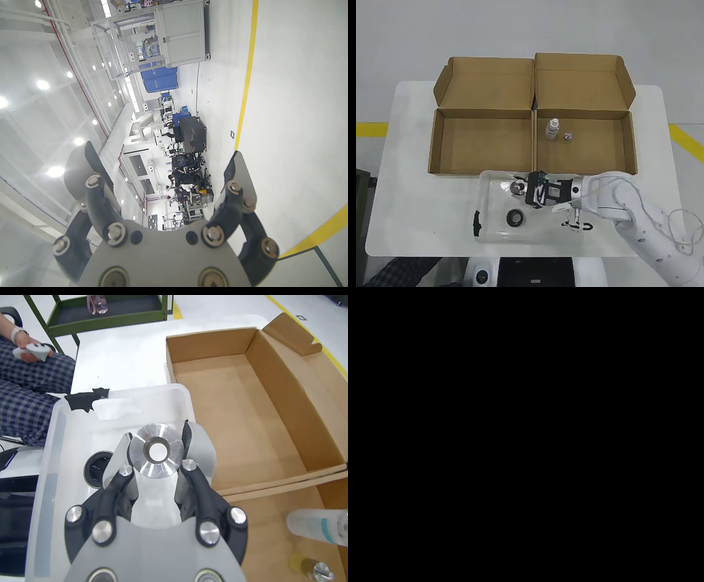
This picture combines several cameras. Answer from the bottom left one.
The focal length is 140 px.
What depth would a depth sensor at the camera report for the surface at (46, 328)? 631 mm
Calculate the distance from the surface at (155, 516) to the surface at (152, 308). 1066 mm
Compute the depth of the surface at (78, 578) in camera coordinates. 43 mm
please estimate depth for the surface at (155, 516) 229 mm
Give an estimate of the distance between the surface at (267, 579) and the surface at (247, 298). 2768 mm
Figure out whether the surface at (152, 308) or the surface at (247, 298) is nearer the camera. the surface at (152, 308)
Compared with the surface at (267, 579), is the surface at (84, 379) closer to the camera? no
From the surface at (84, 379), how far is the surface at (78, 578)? 406 mm
